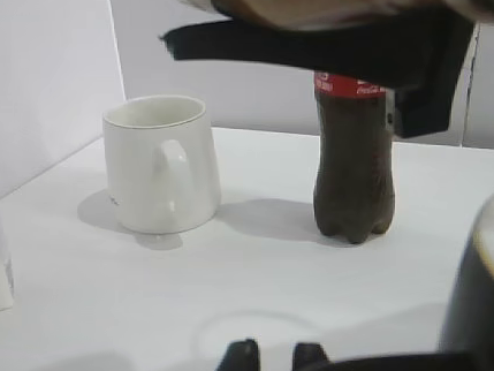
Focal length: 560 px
Does dragging the white mug leftward take it away from the middle of the image? yes
Of the cola bottle at pixel [354, 159] and the white mug, how many sit further left in the photo than the white mug: one or none? none
Would cropping away the right half of this picture keep the cola bottle at pixel [354, 159] in view? no
